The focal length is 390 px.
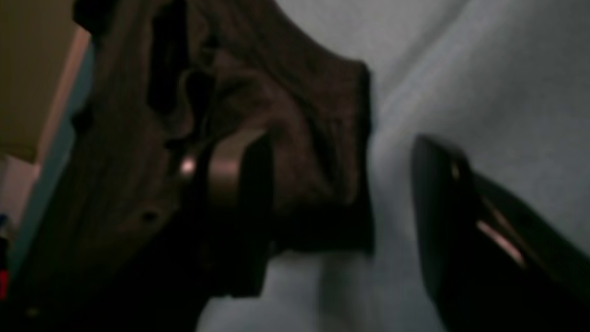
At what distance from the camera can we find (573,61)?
0.311 feet

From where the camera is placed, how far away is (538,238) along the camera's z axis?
0.214 feet

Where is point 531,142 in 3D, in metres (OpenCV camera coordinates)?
(0.064, -0.006, 0.100)

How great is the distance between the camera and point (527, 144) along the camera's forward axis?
10.0 centimetres

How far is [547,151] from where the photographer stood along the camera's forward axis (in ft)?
0.316

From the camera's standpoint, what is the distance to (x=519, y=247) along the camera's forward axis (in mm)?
65

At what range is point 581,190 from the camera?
0.089m

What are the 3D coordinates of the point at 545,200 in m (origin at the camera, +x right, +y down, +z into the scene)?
(0.065, 0.009, 0.094)

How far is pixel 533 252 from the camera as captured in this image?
62 mm

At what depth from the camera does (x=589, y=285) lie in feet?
0.179

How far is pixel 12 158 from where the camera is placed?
2.689 ft

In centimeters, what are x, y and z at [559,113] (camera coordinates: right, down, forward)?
(6.9, -1.4, 9.6)
